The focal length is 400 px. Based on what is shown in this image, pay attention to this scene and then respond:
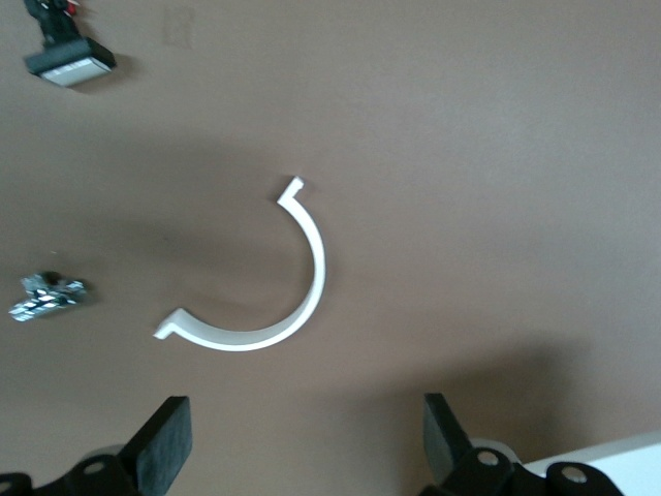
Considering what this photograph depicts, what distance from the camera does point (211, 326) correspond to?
38.3 cm

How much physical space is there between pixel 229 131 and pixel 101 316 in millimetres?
213

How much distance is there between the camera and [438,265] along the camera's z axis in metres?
0.379

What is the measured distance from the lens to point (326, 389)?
16.21 inches

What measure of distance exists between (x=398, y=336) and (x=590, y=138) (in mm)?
251

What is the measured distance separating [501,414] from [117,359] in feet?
1.327

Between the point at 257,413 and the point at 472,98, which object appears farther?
the point at 257,413

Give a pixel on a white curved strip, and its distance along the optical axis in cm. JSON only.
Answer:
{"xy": [309, 309], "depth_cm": 36.6}

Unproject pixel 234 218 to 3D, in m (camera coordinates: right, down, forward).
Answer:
(-0.087, -0.030, 0.355)

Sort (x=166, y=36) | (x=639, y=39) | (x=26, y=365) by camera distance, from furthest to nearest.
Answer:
(x=26, y=365)
(x=639, y=39)
(x=166, y=36)

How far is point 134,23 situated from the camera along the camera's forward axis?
30.6 cm

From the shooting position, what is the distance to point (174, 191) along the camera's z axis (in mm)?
345

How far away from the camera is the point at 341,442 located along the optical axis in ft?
1.421

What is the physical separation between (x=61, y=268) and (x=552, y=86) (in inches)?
18.10

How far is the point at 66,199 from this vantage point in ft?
1.121

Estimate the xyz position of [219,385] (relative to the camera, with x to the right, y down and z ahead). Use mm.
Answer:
(-116, 135, 404)

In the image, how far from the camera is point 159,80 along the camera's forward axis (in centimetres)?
31.9

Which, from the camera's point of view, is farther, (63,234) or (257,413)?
(257,413)
